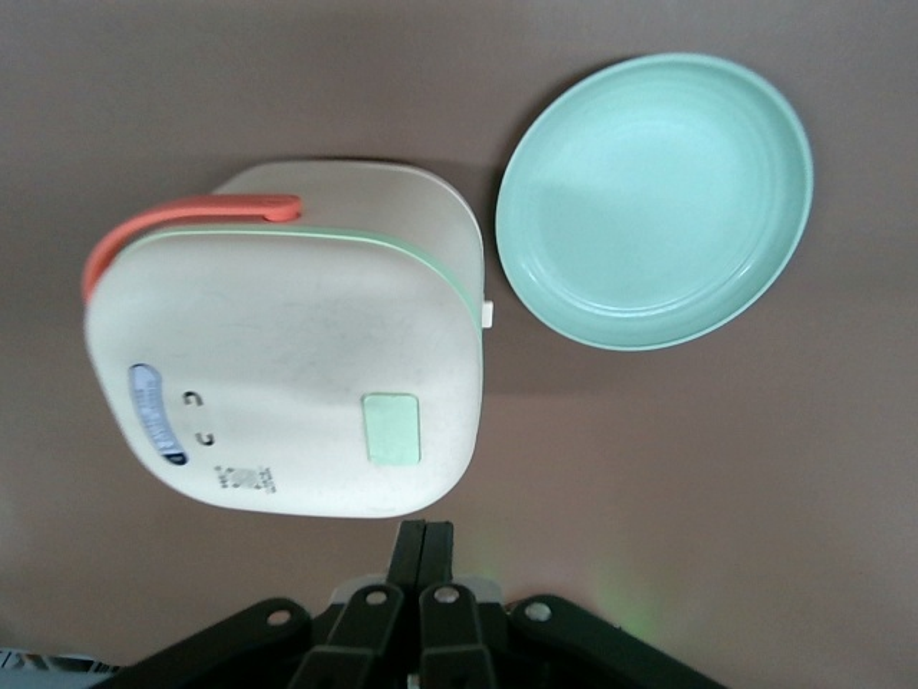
**How wide is the button from the gripper's point of view?**
1.0 inches

**So how far away from us is the oval blue-and-white label in this picture?**
10.3 inches

**Please give distance of the button at x=390, y=429 from the oval blue-and-white label at x=157, y=414.**
4.4 inches

